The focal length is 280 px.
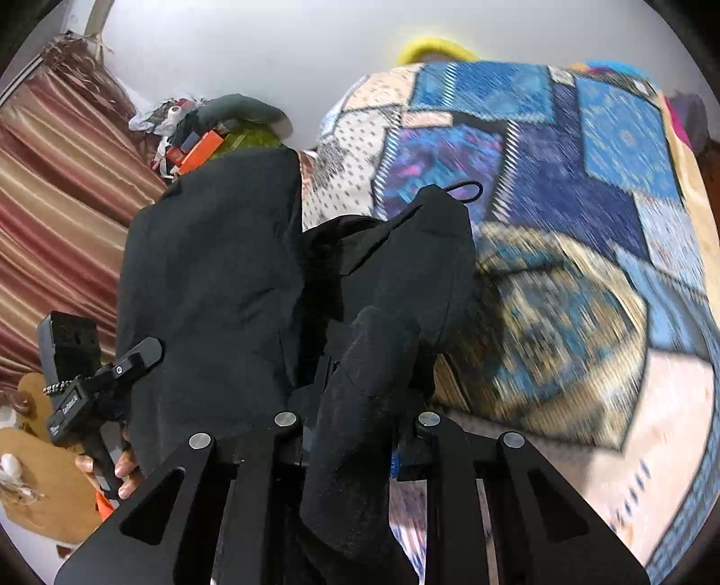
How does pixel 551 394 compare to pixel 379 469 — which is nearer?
pixel 379 469

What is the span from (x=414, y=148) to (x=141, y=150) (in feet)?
6.040

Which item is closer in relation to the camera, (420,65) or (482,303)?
(482,303)

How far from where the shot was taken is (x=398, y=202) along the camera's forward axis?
1.200 feet

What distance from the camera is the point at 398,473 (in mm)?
65

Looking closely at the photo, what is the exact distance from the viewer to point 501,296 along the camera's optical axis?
202 mm

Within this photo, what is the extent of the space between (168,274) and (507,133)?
17.49 inches

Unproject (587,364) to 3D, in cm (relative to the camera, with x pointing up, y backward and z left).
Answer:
(-4.9, -14.2, -17.0)

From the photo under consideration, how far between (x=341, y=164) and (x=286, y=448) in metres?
0.441

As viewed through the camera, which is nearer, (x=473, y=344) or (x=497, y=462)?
(x=497, y=462)

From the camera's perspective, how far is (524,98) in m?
0.288

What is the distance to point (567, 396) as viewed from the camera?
5.67 inches

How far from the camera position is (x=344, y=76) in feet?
3.252

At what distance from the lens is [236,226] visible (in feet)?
0.509

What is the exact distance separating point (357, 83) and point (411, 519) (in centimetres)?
71.4

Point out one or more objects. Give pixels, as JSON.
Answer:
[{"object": "striped curtain", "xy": [54, 189]}, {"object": "patchwork quilt", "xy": [585, 216]}]

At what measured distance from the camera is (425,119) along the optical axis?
1.205ft

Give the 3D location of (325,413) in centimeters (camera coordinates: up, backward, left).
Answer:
(-3.3, -7.3, 0.8)
